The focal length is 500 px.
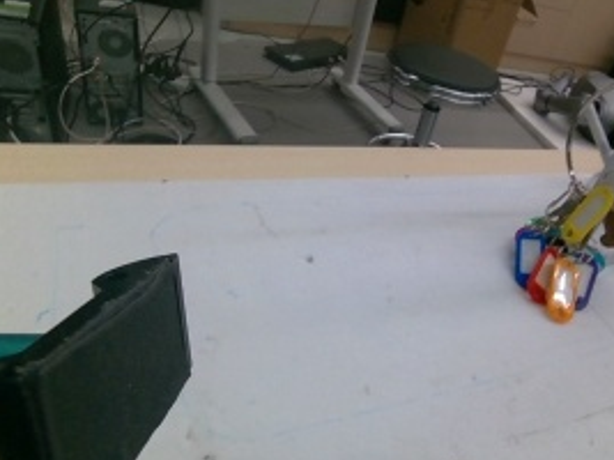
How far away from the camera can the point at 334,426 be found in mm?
241

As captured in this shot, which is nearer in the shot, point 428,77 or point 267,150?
point 267,150

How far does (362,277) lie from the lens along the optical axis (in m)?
0.328

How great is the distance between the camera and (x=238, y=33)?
7.916 ft

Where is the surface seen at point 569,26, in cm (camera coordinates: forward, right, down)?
(268.8, 148.8, -116.1)

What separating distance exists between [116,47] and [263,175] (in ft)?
4.182

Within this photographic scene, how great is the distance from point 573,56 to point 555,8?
356 millimetres

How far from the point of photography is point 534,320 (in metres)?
0.319

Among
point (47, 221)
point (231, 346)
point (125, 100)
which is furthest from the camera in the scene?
point (125, 100)

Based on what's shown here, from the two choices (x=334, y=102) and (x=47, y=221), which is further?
(x=334, y=102)

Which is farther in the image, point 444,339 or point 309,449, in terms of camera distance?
point 444,339

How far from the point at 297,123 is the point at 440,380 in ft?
5.423

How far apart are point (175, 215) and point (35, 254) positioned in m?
0.083

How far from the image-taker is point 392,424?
0.805ft

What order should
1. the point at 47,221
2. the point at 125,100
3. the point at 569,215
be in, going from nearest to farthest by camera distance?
the point at 47,221, the point at 569,215, the point at 125,100

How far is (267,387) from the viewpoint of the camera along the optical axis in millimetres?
254

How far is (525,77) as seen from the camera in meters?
2.677

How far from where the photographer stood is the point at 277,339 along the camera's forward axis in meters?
0.278

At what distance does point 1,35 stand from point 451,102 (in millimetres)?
1072

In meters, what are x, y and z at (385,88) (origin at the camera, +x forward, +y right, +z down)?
(2.227, 0.355, -0.632)

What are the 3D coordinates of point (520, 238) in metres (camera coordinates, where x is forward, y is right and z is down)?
(0.359, 0.161, 0.006)

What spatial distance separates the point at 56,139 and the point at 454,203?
1.356 meters

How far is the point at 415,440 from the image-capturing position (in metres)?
0.240
